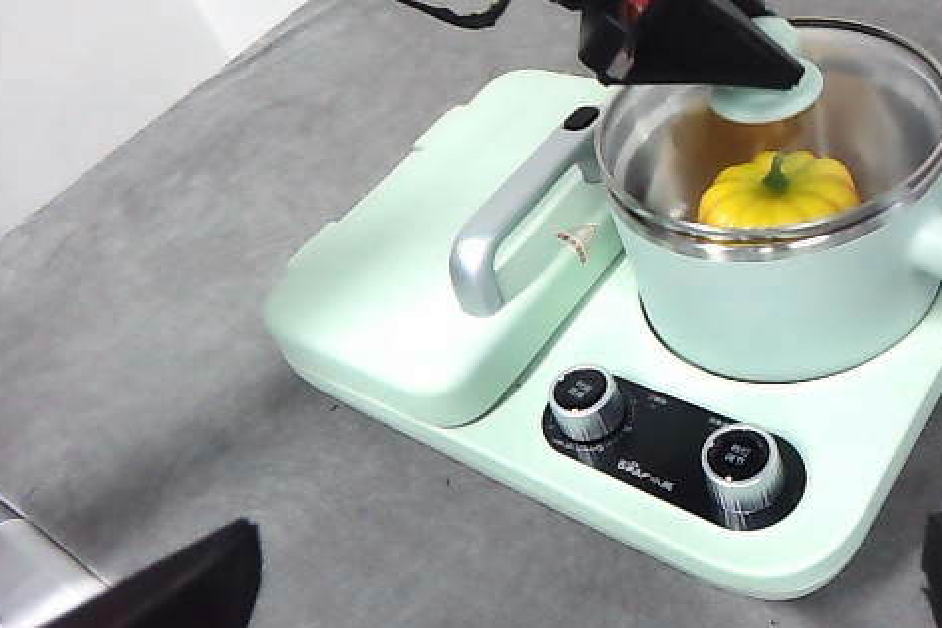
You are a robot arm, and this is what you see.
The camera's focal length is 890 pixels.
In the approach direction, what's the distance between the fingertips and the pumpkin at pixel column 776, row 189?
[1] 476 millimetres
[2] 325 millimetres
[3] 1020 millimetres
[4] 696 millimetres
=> [2]
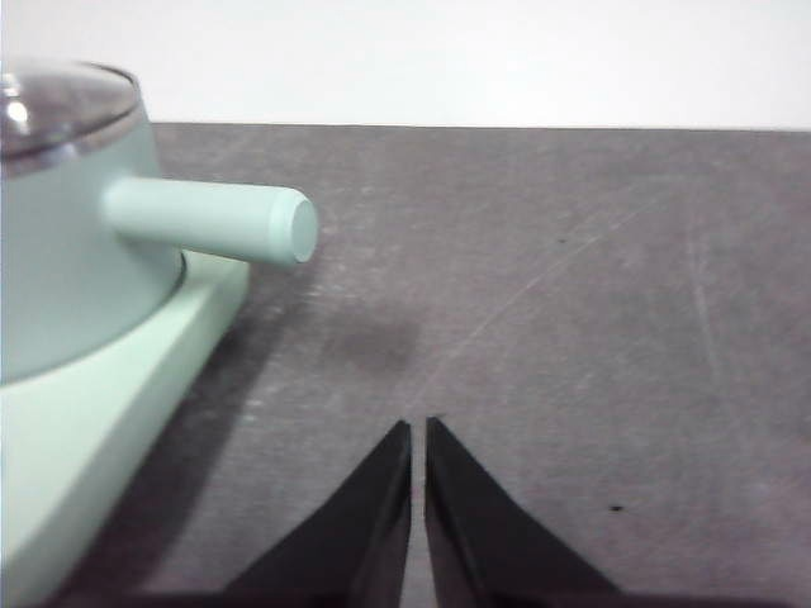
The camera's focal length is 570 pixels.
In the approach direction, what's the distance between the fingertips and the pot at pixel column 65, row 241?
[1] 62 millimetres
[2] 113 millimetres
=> [2]
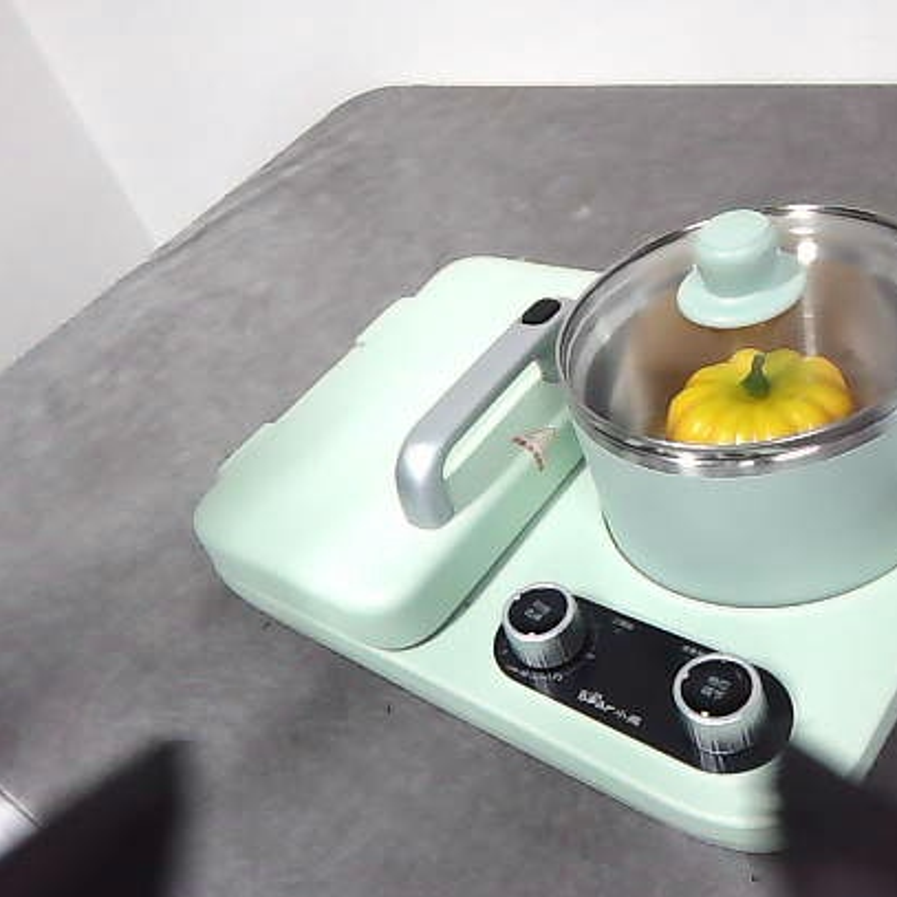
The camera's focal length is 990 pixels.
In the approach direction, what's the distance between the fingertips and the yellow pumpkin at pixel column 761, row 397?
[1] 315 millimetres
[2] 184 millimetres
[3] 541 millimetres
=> [1]
